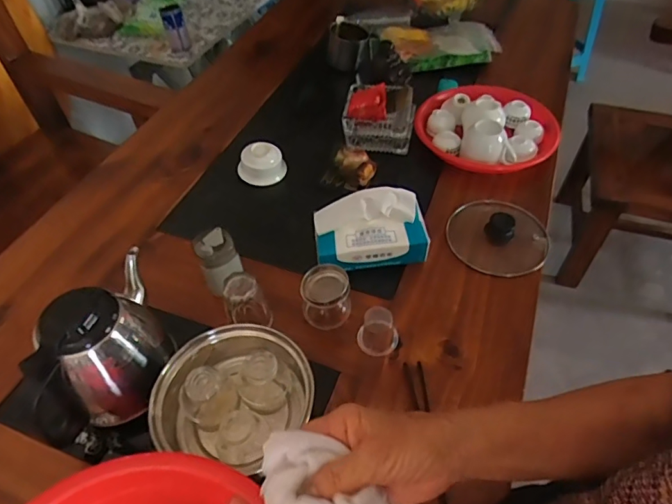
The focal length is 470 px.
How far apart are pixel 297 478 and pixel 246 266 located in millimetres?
425

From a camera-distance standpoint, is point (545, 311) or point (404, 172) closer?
point (404, 172)

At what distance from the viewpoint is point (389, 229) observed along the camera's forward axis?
66.2 centimetres

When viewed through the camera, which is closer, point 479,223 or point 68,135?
point 479,223

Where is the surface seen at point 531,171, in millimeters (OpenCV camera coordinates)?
(333, -137, 800)

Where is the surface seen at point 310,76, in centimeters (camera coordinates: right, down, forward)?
(-5.9, -41.0, 110.9)

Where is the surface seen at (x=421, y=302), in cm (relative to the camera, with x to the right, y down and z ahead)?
(12.0, 7.1, 66.1)

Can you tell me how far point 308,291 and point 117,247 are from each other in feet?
1.10

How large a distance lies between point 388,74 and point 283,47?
0.40m

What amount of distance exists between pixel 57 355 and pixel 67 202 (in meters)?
0.48

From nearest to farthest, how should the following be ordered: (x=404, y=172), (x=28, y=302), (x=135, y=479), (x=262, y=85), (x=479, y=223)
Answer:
(x=135, y=479) < (x=28, y=302) < (x=479, y=223) < (x=404, y=172) < (x=262, y=85)

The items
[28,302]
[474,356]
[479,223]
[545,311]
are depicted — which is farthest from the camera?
[545,311]

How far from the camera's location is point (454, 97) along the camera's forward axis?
899 millimetres

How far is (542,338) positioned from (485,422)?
1.25 metres

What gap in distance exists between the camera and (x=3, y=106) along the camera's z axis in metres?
1.50

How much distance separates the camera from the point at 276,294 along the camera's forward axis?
26.02 inches

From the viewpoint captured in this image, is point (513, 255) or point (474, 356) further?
point (513, 255)

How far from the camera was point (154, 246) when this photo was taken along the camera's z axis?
0.73 metres

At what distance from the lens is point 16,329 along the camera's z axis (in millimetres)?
634

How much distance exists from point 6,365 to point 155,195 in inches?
13.43

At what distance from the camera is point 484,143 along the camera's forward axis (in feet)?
2.62

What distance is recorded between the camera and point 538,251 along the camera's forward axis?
0.71 meters

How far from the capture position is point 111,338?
0.51m
